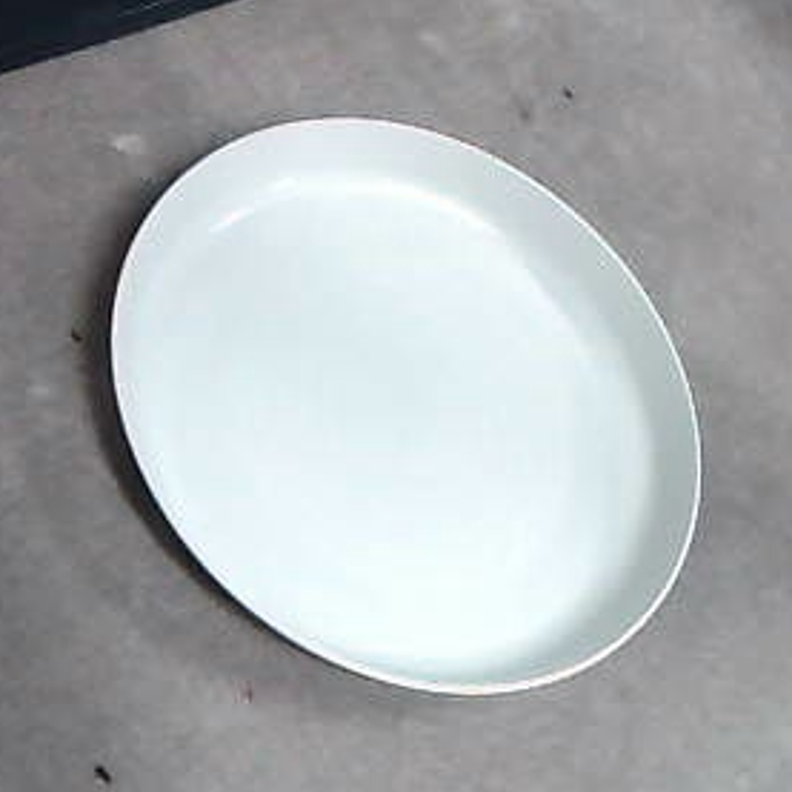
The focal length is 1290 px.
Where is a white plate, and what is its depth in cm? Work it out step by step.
Pixel: (401, 393)
Edges: (180, 179), (633, 632)
Apparent span = √((633 - 180)² + (632 - 179)²) = 641 px
Actual span ≈ 18.7 cm
Distance = focal length · actual span / apparent span = 1290 · 18.7 / 641 = 37.6 cm
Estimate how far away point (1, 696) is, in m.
0.32
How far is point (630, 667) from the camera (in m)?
0.40
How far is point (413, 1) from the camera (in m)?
0.46
